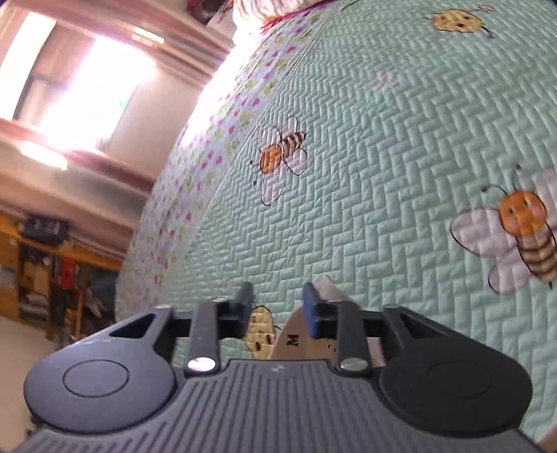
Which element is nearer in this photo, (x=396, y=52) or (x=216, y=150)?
(x=396, y=52)

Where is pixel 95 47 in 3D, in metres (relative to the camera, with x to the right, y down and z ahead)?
(-1.757, -1.717, 1.543)

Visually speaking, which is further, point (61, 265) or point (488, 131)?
point (61, 265)

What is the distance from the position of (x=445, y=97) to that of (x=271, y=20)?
0.813 m

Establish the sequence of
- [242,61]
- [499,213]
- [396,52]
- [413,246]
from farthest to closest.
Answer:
[242,61]
[396,52]
[413,246]
[499,213]

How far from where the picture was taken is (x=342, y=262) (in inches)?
11.16

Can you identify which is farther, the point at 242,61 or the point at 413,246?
the point at 242,61

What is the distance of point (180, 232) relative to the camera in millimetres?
694

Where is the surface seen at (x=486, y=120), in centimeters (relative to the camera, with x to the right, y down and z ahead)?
(21.3, -11.1, 18.9)

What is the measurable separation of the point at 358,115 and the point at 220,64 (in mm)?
1798

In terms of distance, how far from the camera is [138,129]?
1739 mm

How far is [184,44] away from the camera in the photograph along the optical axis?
1.480m

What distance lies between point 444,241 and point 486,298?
0.067 meters

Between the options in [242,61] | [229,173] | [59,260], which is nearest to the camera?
[229,173]

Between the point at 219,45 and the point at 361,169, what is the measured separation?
1.857 metres

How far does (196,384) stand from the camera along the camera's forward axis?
5.0 centimetres

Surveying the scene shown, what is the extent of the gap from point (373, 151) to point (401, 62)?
0.156 m

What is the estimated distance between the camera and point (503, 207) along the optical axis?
16.7cm

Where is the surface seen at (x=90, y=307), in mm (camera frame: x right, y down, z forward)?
(-1588, 667, 1682)

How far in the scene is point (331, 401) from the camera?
0.047 metres

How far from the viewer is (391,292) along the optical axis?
23.0 cm

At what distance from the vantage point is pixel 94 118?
6.031 ft

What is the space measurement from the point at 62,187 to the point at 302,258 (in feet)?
6.862
